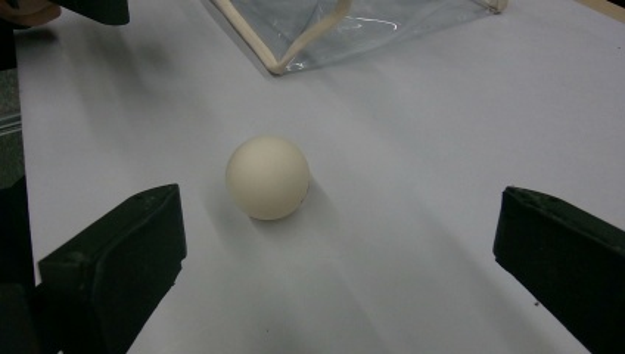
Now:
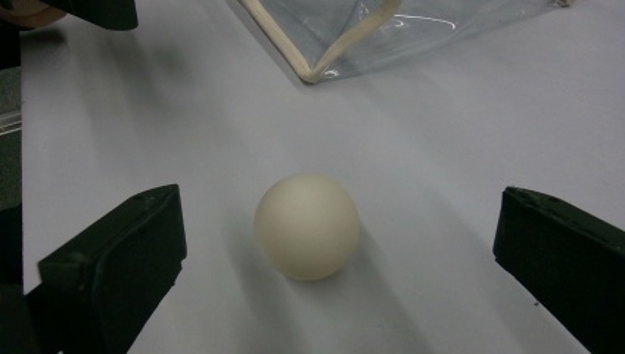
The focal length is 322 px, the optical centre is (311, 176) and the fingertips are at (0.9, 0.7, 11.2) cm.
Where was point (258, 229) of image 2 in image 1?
[229, 181]
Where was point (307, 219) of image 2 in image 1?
[266, 168]
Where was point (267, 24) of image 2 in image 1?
[240, 25]
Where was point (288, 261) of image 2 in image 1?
[252, 203]
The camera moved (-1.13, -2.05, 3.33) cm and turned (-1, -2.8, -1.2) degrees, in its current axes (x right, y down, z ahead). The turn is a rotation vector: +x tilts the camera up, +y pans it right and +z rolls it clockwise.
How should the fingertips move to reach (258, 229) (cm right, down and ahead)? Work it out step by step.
Match in image 1: (229, 181)
Lens distortion: small
Without the rotation = (229, 181) rotated by (1, 2.8, 1.2) degrees = (246, 174)
Parallax in y = 174 - 229 = -55 px
Pixels from centre = 174 - 176 = -2 px
Depth = (focal length * move down - pixels from centre * move ahead) / parallax = (322 * (-2.05) - (-2) * 3.33) / (-55) = (-660.1 - (-6.66)) / (-55) = -653.44 / (-55) = 11.9 cm
Right of the camera = (x - centre x) * depth / focal length = (258 - 311) * 11.9 / 322 = -2.0 cm
Down from the camera = (y - centre y) * depth / focal length = (229 - 176) * 11.9 / 322 = 2.0 cm
Offset = (right, down, depth) - fingertips = (-2.0, 2.0, 11.9) - (0.9, 0.7, 11.2) = (-2.9, 1.3, 0.7) cm
Between the fingers? maybe
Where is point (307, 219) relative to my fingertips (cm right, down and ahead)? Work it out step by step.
Match in image 1: (266, 168)
Lens distortion: small
Without the rotation = (266, 168) rotated by (1, 2.8, 1.2) degrees = (282, 162)
Parallax in y = 162 - 219 = -57 px
Pixels from centre = 162 - 176 = -14 px
Depth = (focal length * move down - pixels from centre * move ahead) / parallax = (322 * (-2.05) - (-14) * 3.33) / (-57) = (-660.1 - (-46.62)) / (-57) = -613.48 / (-57) = 10.8 cm
Right of the camera = (x - centre x) * depth / focal length = (307 - 311) * 10.8 / 322 = -0.1 cm
Down from the camera = (y - centre y) * depth / focal length = (219 - 176) * 10.8 / 322 = 1.4 cm
Offset = (right, down, depth) - fingertips = (-0.1, 1.4, 10.8) - (0.9, 0.7, 11.2) = (-1.0, 0.7, -0.4) cm
Between the fingers? yes
